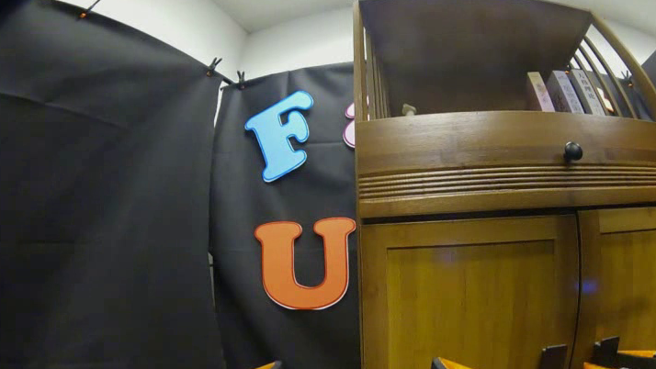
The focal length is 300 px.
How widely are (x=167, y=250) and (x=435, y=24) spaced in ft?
3.016

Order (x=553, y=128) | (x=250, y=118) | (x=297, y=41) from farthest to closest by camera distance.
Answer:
(x=297, y=41)
(x=250, y=118)
(x=553, y=128)

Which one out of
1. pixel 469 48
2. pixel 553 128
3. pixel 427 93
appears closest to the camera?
pixel 553 128

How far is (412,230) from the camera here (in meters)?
0.303

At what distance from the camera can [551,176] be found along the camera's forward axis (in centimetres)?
27.2

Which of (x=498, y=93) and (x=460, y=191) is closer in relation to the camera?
(x=460, y=191)

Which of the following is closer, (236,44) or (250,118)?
(250,118)

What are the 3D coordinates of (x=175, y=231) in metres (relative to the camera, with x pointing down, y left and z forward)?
(0.125, 0.415, 0.713)

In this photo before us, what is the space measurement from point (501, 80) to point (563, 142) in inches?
22.44

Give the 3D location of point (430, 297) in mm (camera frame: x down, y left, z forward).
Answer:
(138, -110, 282)

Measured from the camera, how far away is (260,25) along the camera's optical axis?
179.5cm

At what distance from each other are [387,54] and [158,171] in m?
0.699

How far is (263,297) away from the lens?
0.782 m

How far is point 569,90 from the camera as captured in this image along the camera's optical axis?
1.623ft

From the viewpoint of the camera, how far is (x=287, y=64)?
1554 mm

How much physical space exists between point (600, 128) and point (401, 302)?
14.91 inches

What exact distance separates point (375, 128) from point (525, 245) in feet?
0.791

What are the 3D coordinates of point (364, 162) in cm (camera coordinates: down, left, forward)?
(-3.0, -4.3, 35.2)

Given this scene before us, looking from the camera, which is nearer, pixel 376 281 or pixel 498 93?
pixel 376 281

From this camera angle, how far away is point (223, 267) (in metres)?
0.817

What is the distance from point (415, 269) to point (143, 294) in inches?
25.38

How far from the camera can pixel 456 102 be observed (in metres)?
0.753

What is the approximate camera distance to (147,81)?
73.4 centimetres
